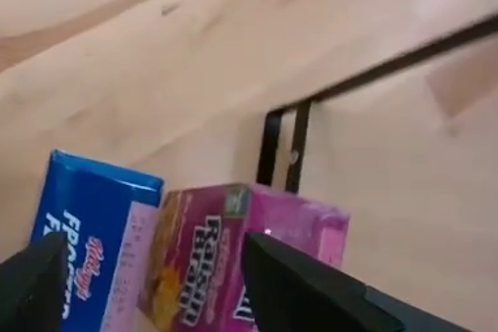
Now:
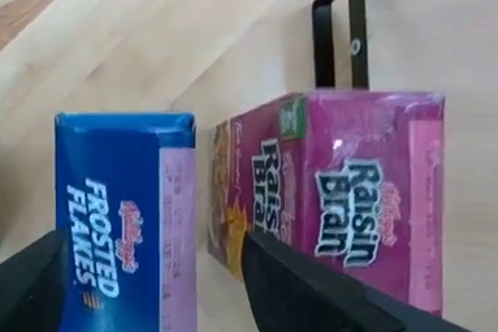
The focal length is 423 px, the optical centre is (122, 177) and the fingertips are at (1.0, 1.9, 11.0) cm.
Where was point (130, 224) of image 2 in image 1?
[92, 257]
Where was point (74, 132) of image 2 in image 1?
[65, 169]
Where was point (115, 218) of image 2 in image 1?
[81, 249]
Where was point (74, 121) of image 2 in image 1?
[67, 160]
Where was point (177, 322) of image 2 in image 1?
out of view
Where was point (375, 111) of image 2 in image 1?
[299, 214]
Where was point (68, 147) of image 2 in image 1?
[57, 181]
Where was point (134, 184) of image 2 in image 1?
[104, 225]
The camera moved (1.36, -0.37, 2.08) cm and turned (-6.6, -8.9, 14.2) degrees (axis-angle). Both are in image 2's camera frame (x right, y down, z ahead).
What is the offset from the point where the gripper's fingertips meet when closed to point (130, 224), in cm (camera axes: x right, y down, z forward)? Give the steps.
Match in image 1: (92, 257)
Lens distortion: small
With the camera's turn undone = (92, 257) rotated by (6.6, 8.9, -14.2) degrees = (172, 205)
Parallax in x = 172 - 130 = 42 px
Pixels from centre = 172 - 122 = 50 px
Depth = (focal length * move right - pixels from centre * move ahead) / parallax = (423 * 1.36 - 50 * 2.08) / 42 = (575.28 - 104) / 42 = 471.28 / 42 = 11.2 cm
Right of the camera = (x - centre x) * depth / focal length = (130 - 122) * 11.2 / 423 = 0.2 cm
Down from the camera = (y - centre y) * depth / focal length = (224 - 177) * 11.2 / 423 = 1.2 cm
Offset = (right, down, depth) - fingertips = (0.2, 1.2, 11.2) - (1.0, 1.9, 11.0) = (-0.8, -0.7, 0.2) cm
Between the fingers? yes
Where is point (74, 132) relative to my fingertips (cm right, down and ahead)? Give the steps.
Match in image 1: (65, 169)
Lens distortion: small
With the camera's turn undone = (65, 169) rotated by (6.6, 8.9, -14.2) degrees = (124, 127)
Parallax in x = 124 - 74 = 50 px
Pixels from centre = 124 - 122 = 2 px
Depth = (focal length * move right - pixels from centre * move ahead) / parallax = (423 * 1.36 - 2 * 2.08) / 50 = (575.28 - 4.16) / 50 = 571.12 / 50 = 11.4 cm
Right of the camera = (x - centre x) * depth / focal length = (74 - 122) * 11.4 / 423 = -1.3 cm
Down from the camera = (y - centre y) * depth / focal length = (132 - 177) * 11.4 / 423 = -1.2 cm
Offset = (right, down, depth) - fingertips = (-1.3, -1.2, 11.4) - (1.0, 1.9, 11.0) = (-2.3, -3.1, 0.4) cm
Between the fingers? no
